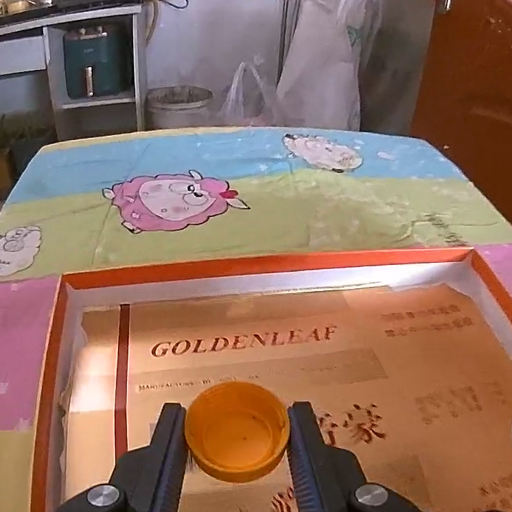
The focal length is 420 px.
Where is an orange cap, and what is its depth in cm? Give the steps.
Position in the image: (237, 431)
Opposite edges: (230, 483), (243, 380)
Apparent span = sqrt((243 - 230)^2 + (483 - 380)^2) = 104 px
Real span ≈ 2.9 cm
Depth = focal length * real span / apparent span = 420 * 2.9 / 104 = 11.7 cm
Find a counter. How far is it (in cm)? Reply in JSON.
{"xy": [381, 211], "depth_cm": 38.0}
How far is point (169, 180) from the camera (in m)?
0.402
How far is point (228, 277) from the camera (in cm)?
27.1
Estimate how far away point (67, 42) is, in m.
1.252
